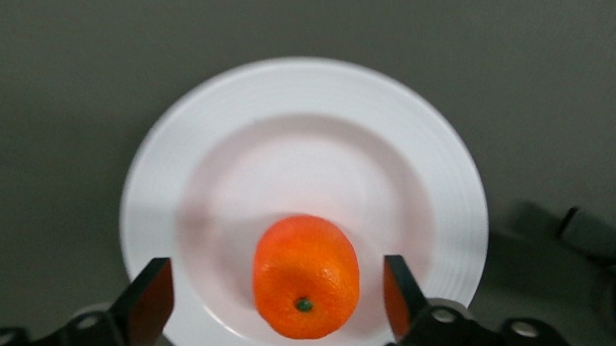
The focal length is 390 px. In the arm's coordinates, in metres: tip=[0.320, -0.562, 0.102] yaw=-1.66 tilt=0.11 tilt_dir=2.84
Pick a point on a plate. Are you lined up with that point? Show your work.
Plate: at (275, 139)
Where the gripper would land: (291, 204)
Error right in the picture ≈ -0.009 m
Error up in the picture ≈ 0.044 m
Picture right, in the arm's axes = (cos(yaw), sin(yaw)) = (cos(-1.66), sin(-1.66)) = (-0.089, -0.996)
Picture up, in the arm's axes = (-sin(yaw), cos(yaw)) = (0.996, -0.089)
Move = error right · picture right + error up · picture up = -0.009 · (-0.089, -0.996) + 0.044 · (0.996, -0.089) = (0.045, 0.005) m
Target = tip + move = (0.320, -0.562) + (0.045, 0.005) = (0.365, -0.557) m
Distance to move = √(0.045² + 0.005²) = 0.045 m
Lined up (within 0.02 m)? 0.045 ≥ 0.02, so no
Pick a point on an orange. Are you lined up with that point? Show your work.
Orange: at (304, 269)
Where the gripper would land: (291, 204)
Error right in the picture ≈ 0.008 m
Error up in the picture ≈ -0.016 m
Picture right, in the arm's axes = (cos(yaw), sin(yaw)) = (cos(-1.66), sin(-1.66)) = (-0.089, -0.996)
Picture up, in the arm's axes = (-sin(yaw), cos(yaw)) = (0.996, -0.089)
Move = error right · picture right + error up · picture up = 0.008 · (-0.089, -0.996) + (-0.016) · (0.996, -0.089) = (-0.017, -0.007) m
Target = tip + move = (0.320, -0.562) + (-0.017, -0.007) = (0.303, -0.569) m
Distance to move = √((-0.017)² + (-0.007)²) = 0.018 m
Lined up (within 0.02 m)? 0.018 < 0.02, so yes
